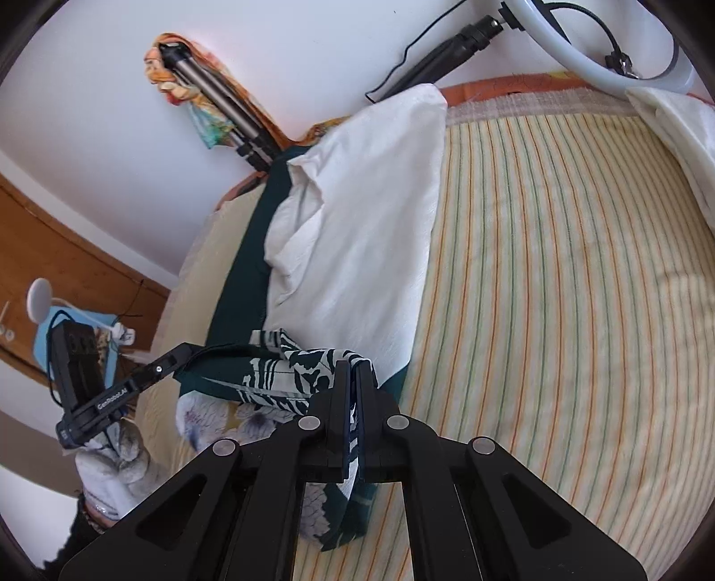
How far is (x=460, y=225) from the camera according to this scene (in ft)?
0.53

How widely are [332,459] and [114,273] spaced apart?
1619 mm

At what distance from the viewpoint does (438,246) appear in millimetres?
166

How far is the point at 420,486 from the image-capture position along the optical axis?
0.165ft

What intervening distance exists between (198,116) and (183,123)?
0.17 m

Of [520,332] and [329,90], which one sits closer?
[520,332]

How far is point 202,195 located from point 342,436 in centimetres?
80.7

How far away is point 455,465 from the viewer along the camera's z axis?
0.200 feet

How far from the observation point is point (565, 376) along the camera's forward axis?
0.10m

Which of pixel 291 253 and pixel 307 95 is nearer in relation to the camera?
pixel 291 253

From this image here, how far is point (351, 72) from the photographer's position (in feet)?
0.90

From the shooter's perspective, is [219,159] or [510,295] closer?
[510,295]

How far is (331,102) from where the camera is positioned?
0.33 m

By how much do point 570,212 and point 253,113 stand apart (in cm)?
41.7

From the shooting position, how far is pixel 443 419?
4.87 inches

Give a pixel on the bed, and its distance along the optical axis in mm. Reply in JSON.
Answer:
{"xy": [559, 268], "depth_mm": 117}

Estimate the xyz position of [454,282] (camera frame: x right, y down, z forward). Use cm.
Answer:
(6.0, -0.8, 15.0)

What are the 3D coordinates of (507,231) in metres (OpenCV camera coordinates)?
(0.094, -0.039, 0.141)

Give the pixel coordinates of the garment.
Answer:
(295,367)
